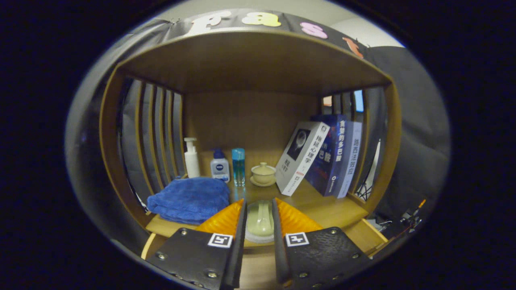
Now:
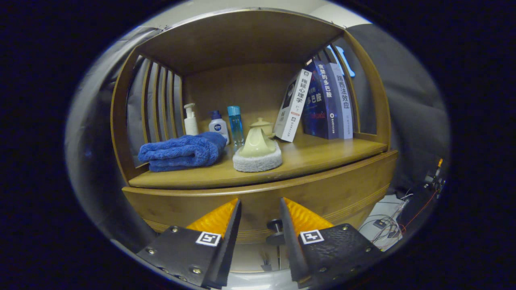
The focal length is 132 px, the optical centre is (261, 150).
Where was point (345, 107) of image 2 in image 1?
[349, 173]
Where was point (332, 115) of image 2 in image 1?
[334, 178]
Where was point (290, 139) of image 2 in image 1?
[289, 194]
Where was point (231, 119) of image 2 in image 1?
[234, 163]
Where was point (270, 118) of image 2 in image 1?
[272, 158]
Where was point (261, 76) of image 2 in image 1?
[271, 108]
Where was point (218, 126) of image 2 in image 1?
[220, 166]
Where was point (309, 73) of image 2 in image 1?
[327, 128]
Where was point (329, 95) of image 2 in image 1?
[338, 158]
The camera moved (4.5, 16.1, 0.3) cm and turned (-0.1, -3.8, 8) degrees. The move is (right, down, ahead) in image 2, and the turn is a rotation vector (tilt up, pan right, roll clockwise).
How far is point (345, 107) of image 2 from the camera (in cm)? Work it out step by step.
In image 1: (349, 173)
Lens distortion: too large to triangulate
Depth by eye ~ 27.2 cm
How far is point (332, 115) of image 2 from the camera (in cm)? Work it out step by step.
In image 1: (334, 178)
Lens distortion: too large to triangulate
Depth by eye ~ 30.0 cm
